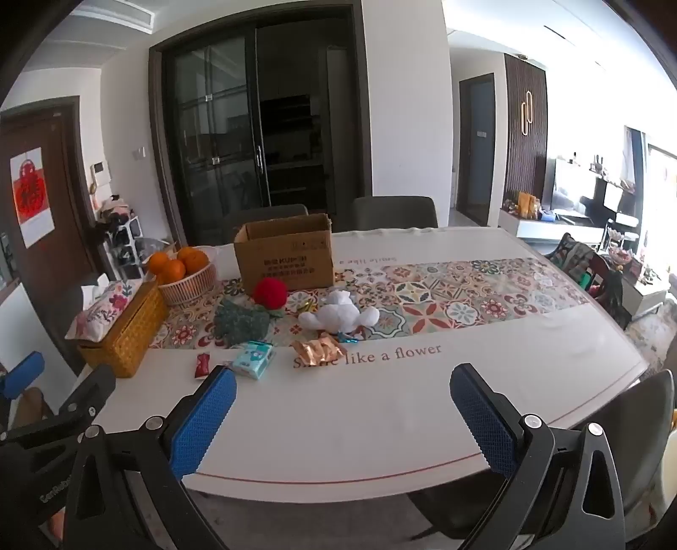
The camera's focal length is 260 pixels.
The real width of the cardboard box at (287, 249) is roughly 8.8 in.
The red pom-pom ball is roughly 3.0 in across.
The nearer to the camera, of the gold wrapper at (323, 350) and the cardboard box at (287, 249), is the gold wrapper.
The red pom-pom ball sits 21.6 in from the camera.
